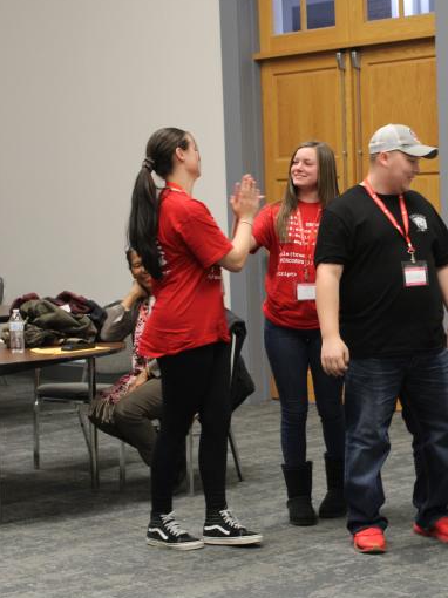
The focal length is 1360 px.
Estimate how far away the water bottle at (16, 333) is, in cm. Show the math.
Edge pixels: (16, 309), (16, 352)
Physical size ≈ 18.1 cm
Size in pixels = 352 − 309 = 43 px
Distance = focal length × physical size / size in pixels = 1360 × 18.1 / 43 = 572.5 cm
